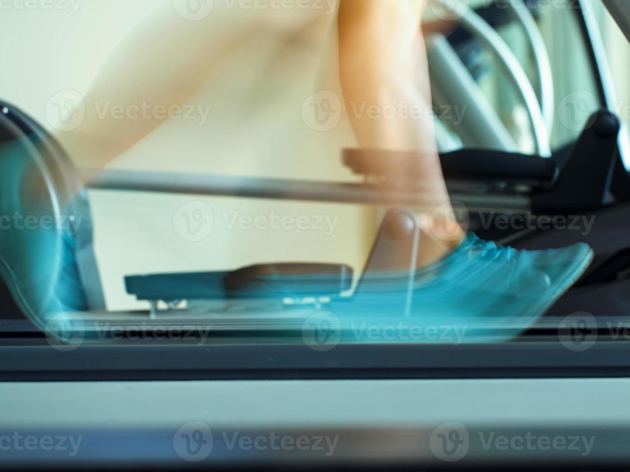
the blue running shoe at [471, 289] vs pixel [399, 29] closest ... blue running shoe at [471, 289]
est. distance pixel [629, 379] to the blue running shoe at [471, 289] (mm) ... 182
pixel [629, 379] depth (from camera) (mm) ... 887
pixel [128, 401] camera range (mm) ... 864
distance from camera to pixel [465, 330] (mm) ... 923
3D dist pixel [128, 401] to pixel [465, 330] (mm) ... 311
